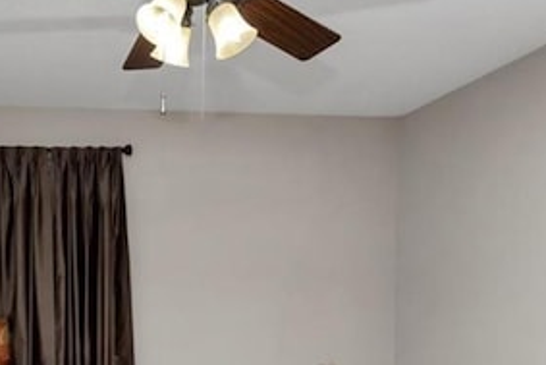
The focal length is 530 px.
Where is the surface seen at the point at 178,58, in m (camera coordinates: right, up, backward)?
(-0.23, 0.29, -1.25)

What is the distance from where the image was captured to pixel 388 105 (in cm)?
368

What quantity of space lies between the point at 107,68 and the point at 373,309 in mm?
2509

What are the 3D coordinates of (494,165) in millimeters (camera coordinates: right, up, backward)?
(1114, 76, -2981)

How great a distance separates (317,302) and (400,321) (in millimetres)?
590

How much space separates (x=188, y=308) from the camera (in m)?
3.66

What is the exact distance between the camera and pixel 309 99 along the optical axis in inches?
137

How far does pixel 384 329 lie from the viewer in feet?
12.9

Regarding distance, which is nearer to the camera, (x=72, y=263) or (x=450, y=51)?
(x=450, y=51)

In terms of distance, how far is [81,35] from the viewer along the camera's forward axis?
2.29 m

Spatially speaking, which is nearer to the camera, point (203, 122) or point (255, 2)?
point (255, 2)

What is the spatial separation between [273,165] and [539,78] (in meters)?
1.73

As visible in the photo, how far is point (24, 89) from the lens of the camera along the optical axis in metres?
3.03

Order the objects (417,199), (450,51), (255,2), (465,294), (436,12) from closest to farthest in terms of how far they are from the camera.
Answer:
(255,2), (436,12), (450,51), (465,294), (417,199)

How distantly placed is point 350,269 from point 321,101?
4.06 feet

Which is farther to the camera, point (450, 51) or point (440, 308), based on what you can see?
point (440, 308)

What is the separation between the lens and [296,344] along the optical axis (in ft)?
12.5

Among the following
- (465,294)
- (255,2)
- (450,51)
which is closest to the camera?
(255,2)

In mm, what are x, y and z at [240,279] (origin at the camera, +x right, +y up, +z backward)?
(-254, -698, -3770)

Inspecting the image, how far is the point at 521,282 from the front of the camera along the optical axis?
273cm

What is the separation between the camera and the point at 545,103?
2.66 m

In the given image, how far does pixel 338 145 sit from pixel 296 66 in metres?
1.24

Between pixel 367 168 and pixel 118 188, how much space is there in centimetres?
180
